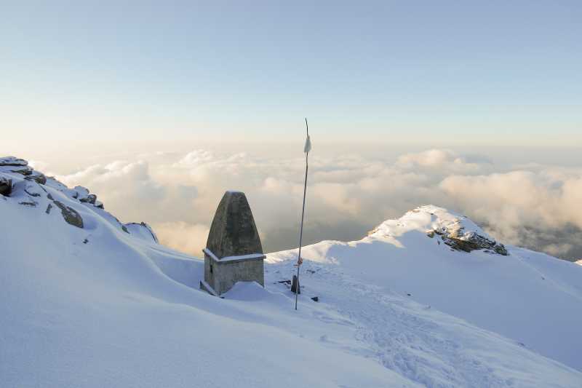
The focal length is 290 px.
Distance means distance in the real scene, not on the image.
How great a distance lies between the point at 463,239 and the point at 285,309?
28176 millimetres

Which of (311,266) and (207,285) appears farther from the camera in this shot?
(311,266)

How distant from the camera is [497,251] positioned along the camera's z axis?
32.4 meters

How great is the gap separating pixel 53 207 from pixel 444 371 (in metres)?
16.9

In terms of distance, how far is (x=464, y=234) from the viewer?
33156 mm

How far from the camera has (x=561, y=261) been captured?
116 ft

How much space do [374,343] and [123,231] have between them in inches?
644

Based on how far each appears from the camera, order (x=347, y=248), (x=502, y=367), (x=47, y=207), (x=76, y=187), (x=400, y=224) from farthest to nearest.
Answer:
(x=400, y=224), (x=347, y=248), (x=76, y=187), (x=47, y=207), (x=502, y=367)

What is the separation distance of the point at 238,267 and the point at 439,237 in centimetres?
2855

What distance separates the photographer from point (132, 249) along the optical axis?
43.4 ft

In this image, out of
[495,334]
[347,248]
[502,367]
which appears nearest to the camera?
[502,367]

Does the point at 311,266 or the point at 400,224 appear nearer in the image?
the point at 311,266

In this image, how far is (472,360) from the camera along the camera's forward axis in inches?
428

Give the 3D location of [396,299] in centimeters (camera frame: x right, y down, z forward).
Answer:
(701, 703, 1938)

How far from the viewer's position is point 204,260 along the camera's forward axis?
53.2ft

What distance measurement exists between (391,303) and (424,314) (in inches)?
75.4

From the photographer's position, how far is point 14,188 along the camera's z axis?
41.6 ft

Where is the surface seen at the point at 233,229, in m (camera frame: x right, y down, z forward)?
(-2.66, 1.66, 13.53)

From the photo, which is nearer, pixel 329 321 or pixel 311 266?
pixel 329 321

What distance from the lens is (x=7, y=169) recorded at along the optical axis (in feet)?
52.6

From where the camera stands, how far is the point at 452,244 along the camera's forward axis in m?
33.1

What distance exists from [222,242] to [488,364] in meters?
11.5

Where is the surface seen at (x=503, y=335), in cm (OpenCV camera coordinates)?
(1468, 973, 2005)
